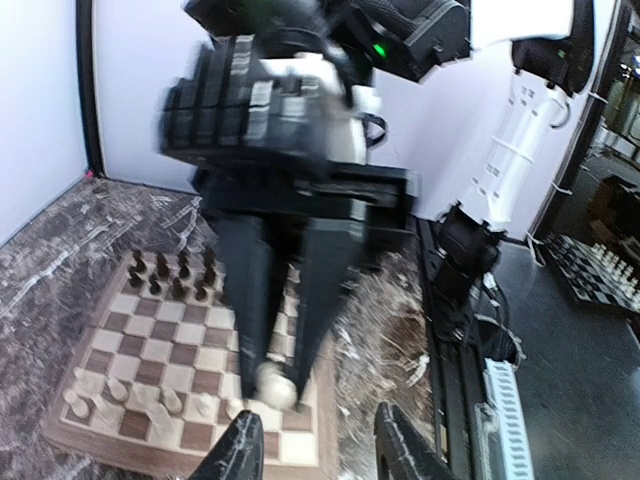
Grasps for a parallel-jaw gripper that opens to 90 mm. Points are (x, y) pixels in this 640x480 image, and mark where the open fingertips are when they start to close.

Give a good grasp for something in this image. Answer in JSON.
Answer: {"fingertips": [[106, 384], [131, 397]]}

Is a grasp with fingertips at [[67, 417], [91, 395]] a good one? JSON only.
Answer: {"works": true}

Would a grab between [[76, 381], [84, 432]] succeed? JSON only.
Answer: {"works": true}

